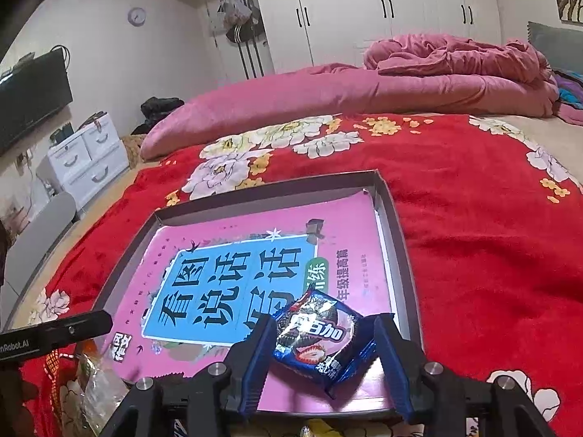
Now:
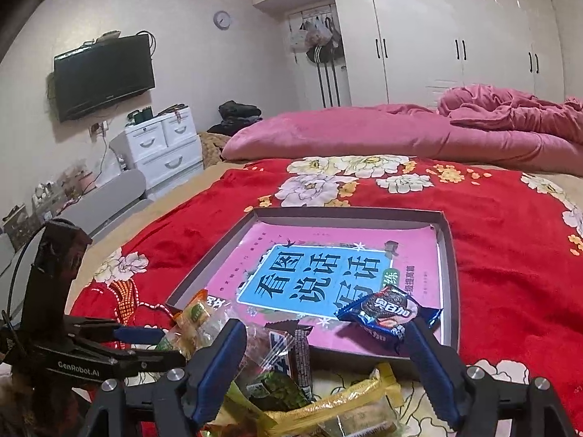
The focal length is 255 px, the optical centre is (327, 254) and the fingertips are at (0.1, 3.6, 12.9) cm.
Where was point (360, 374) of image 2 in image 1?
[291, 426]
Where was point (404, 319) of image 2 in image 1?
[334, 345]
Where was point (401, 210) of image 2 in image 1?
[325, 176]
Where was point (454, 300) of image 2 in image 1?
[408, 290]
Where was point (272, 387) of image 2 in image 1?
out of view
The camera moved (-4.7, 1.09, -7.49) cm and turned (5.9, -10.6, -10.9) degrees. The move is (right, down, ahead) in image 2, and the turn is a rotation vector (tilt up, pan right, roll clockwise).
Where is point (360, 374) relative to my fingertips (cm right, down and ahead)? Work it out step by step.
Same point in image 1: (291, 426)
Lens distortion: too large to triangulate
Depth by eye: about 19.4 cm
Right of the camera: about 2.7 cm
Down from the camera: about 10.0 cm
From the fingertips = (right, down, depth) - fingertips = (2.7, 10.0, 19.4) - (0.1, 3.6, 12.9) = (2.6, 6.4, 6.5) cm
Would closing now pinch that exact spot? no
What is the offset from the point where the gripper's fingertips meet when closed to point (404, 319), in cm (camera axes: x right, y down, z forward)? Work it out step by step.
Same point in image 1: (334, 345)
Lens distortion: small
Without the rotation = (334, 345) rotated by (-5.9, 10.6, 10.9) degrees = (362, 382)
Shift in y = 382 - 319 = 63 px
Pixels from centre = 382 - 254 = 128 px
Depth = (focal length * move down - pixels from centre * move ahead) / shift = (255 * 1.09 - 128 * (-7.49)) / 63 = (277.95 - (-958.72)) / 63 = 1236.67 / 63 = 19.6 cm
Right of the camera: about 6.3 cm
Down from the camera: about 5.4 cm
From the fingertips = (right, down, depth) - fingertips = (6.3, 5.4, 19.6) - (0.1, 3.6, 12.9) = (6.2, 1.8, 6.7) cm
Would closing now pinch that exact spot? no
